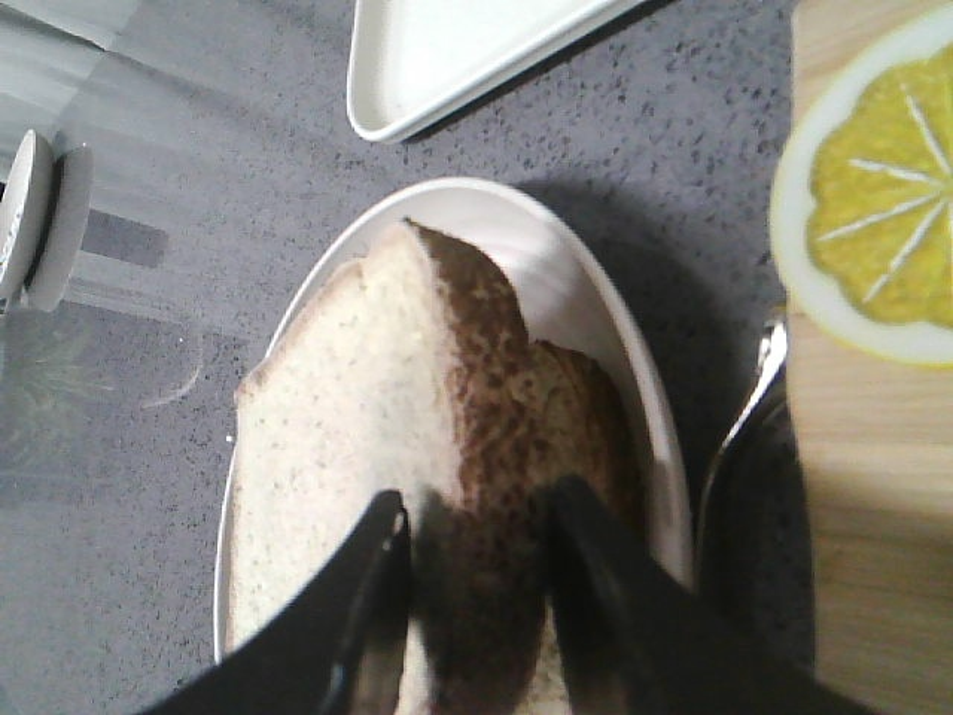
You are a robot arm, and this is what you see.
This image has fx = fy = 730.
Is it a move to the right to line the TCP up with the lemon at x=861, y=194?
yep
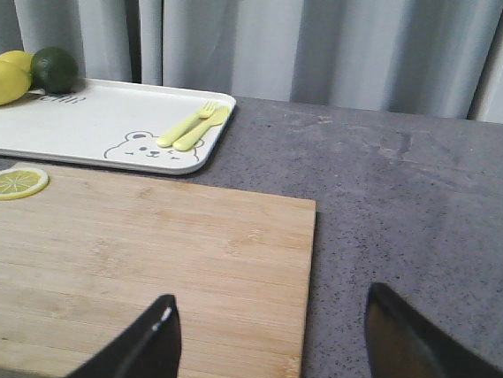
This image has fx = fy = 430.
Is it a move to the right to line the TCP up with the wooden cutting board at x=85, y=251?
nope
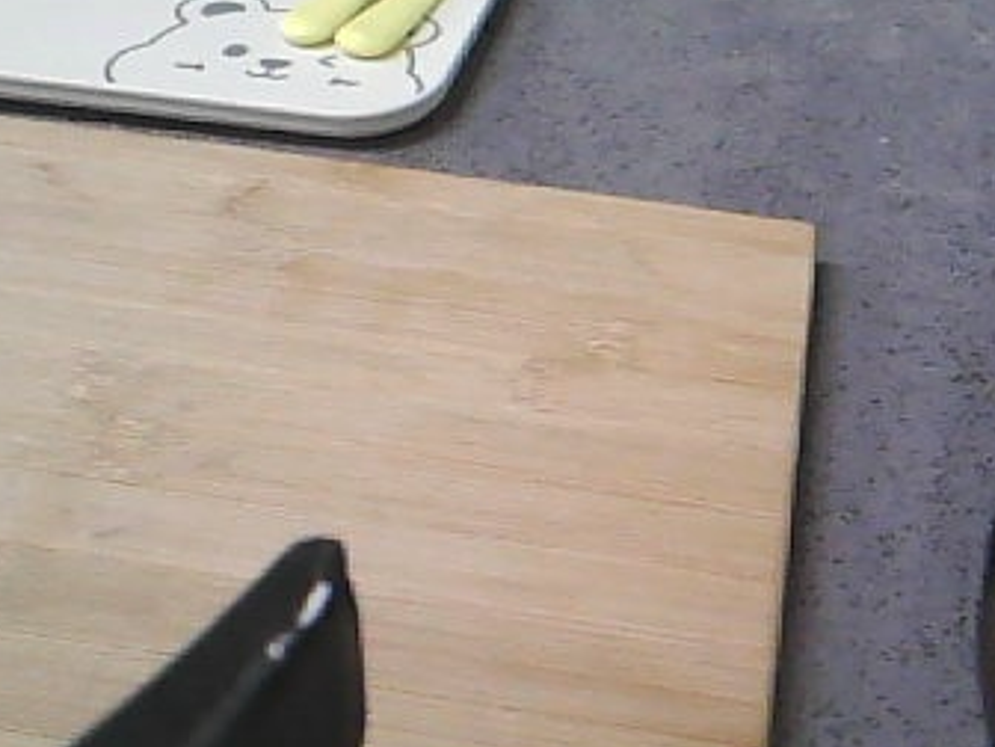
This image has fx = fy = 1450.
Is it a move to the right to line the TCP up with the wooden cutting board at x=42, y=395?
nope
